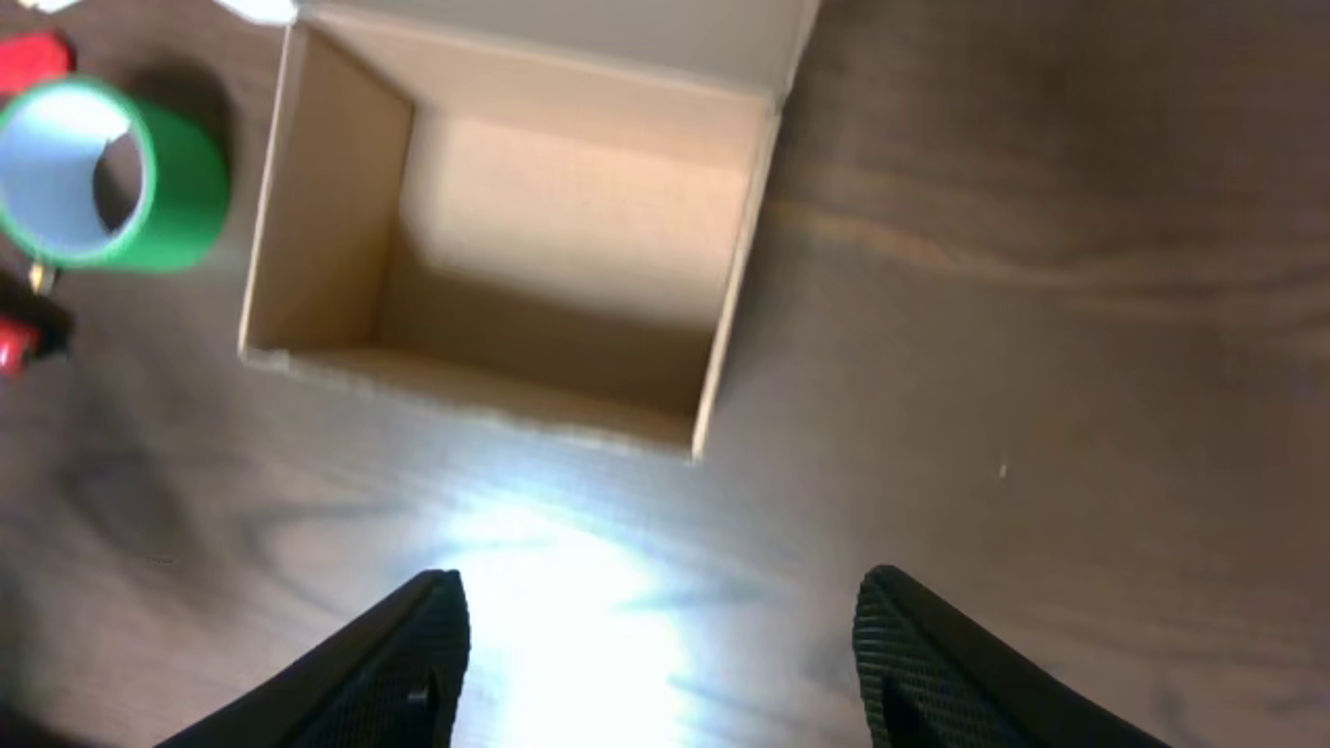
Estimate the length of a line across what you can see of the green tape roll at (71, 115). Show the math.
True size: about 8.6 cm
Edge pixels: (114, 90), (114, 266)
Size in pixels = 266 - 90 = 176 px
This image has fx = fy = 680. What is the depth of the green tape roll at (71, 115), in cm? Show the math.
Depth = focal length * true size / size in pixels = 680 * 8.6 / 176 = 33.2 cm
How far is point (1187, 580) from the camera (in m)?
0.335
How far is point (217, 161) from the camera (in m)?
0.368
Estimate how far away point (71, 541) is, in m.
0.396
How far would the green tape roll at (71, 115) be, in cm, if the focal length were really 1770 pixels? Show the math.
Depth = focal length * true size / size in pixels = 1770 * 8.6 / 176 = 86.5 cm
